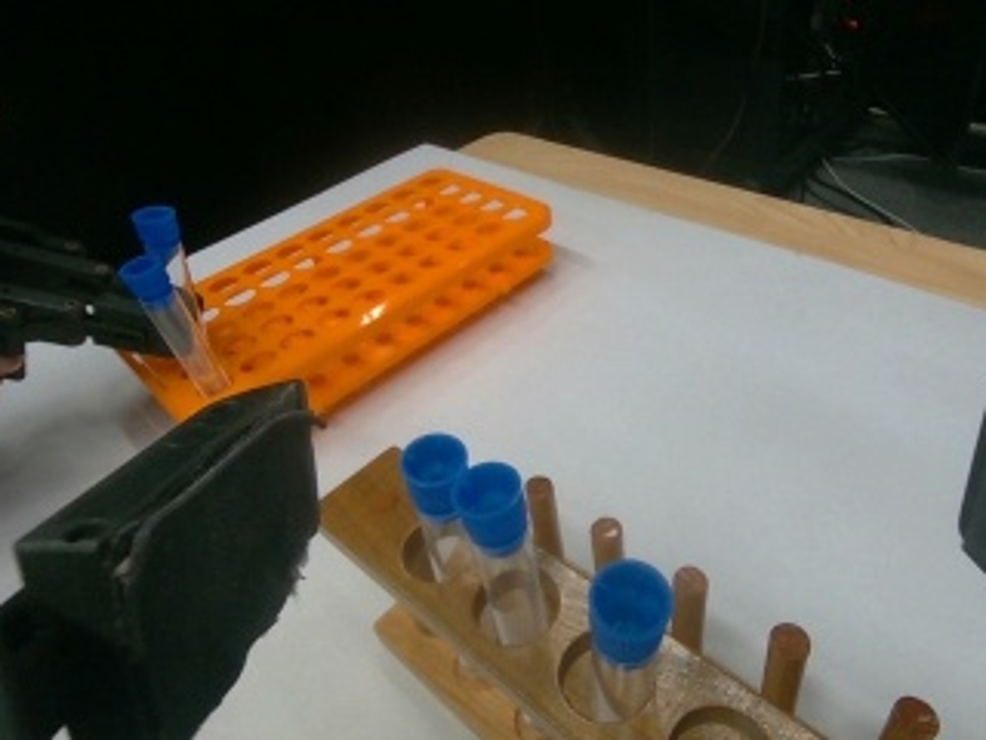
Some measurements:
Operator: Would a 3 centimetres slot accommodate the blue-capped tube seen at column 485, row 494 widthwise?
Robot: yep
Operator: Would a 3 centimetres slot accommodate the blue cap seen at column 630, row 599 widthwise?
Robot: yep
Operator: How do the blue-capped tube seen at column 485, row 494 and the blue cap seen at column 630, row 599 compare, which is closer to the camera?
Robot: the blue cap
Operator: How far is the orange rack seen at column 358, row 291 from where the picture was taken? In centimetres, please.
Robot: 37.5 centimetres
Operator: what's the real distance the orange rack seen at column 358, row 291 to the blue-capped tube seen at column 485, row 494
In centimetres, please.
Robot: 25.0 centimetres
